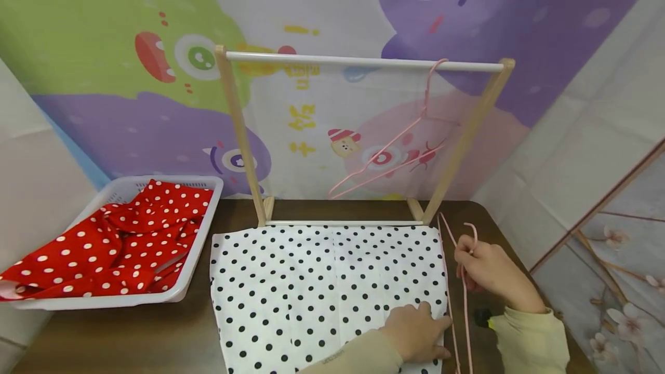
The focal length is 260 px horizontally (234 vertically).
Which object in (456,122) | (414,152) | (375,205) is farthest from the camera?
(375,205)

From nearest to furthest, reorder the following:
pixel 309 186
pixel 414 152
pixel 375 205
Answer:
pixel 414 152 → pixel 309 186 → pixel 375 205

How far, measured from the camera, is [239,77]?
18.50 inches

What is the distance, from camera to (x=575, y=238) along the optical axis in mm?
495

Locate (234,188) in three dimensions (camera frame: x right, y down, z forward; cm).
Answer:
(-27.4, 0.2, 70.8)

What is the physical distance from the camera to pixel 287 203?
771 mm

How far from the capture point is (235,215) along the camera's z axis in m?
0.699

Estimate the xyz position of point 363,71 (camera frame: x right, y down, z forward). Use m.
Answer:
(0.049, -0.221, 0.448)

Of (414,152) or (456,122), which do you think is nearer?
(456,122)

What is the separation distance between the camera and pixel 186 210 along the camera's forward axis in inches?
24.86

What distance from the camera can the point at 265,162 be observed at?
0.642 metres

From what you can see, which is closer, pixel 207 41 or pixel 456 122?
pixel 207 41

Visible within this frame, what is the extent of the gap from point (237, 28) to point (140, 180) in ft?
1.573

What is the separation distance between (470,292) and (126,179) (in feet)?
2.615

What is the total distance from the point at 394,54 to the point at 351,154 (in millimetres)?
252

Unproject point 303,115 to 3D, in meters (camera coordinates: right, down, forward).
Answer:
(-0.064, -0.160, 0.521)

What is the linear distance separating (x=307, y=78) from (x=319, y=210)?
1.494ft

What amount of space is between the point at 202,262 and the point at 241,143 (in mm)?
320

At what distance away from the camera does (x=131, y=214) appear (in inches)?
23.48

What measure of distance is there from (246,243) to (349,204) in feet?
1.145

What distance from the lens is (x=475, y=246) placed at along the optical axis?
420 millimetres

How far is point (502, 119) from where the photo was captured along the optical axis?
590 millimetres

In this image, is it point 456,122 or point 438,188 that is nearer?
point 456,122
